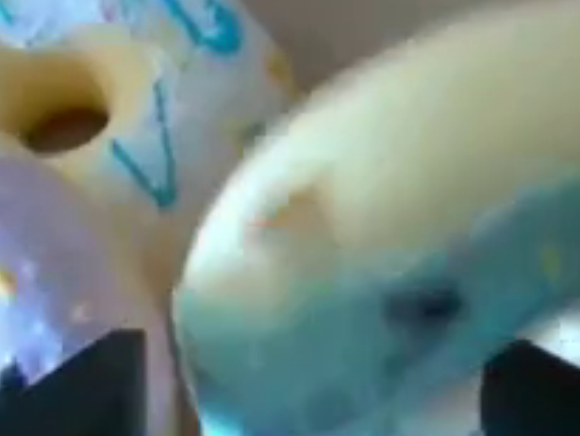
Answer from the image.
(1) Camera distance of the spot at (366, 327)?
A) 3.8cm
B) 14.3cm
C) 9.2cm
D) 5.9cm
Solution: C) 9.2cm
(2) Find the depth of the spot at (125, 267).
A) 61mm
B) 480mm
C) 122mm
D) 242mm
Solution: C) 122mm
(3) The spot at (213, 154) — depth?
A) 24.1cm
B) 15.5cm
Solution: B) 15.5cm
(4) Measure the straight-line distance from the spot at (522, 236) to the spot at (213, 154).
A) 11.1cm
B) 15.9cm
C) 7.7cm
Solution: C) 7.7cm
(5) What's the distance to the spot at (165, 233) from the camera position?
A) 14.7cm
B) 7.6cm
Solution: A) 14.7cm
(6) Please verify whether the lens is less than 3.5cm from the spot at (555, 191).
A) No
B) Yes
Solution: A) No
